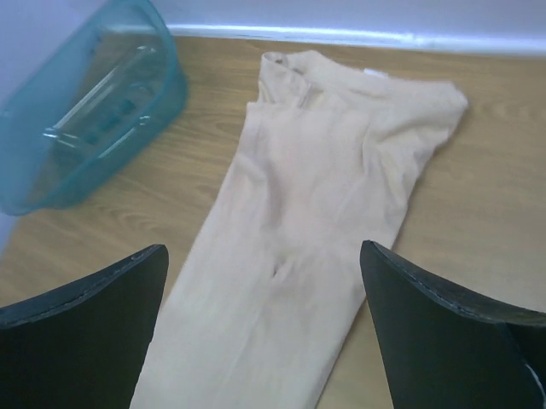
The distance between the lens and pixel [246, 58] is 0.463 m.
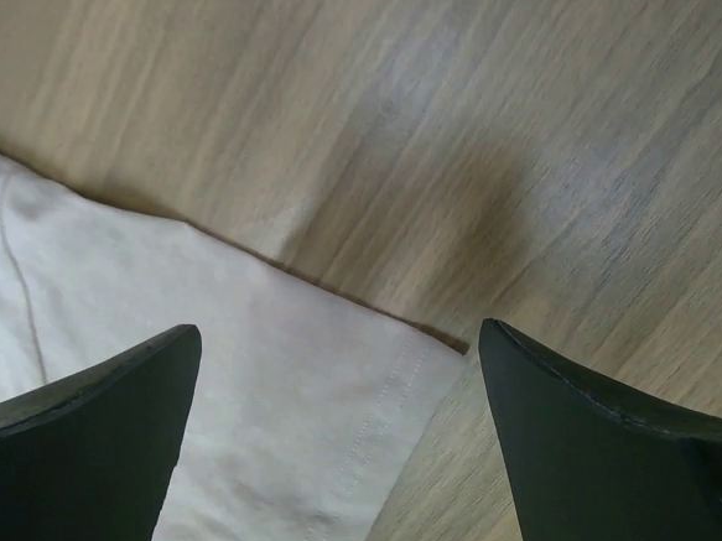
The distance between the lens and pixel [673, 368] is 0.169 m.
